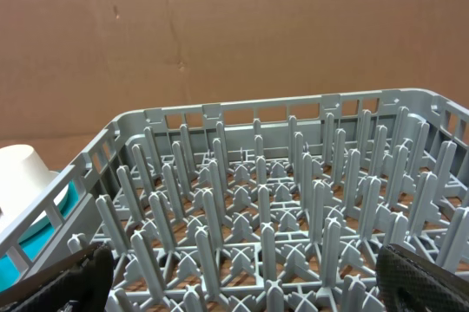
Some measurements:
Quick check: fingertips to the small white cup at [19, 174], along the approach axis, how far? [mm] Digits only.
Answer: 259
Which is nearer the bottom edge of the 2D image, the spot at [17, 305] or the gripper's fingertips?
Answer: the spot at [17, 305]
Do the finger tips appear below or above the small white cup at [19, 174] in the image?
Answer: below
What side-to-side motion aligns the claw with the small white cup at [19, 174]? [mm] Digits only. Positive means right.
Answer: -307
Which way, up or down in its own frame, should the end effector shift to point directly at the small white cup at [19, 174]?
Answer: down
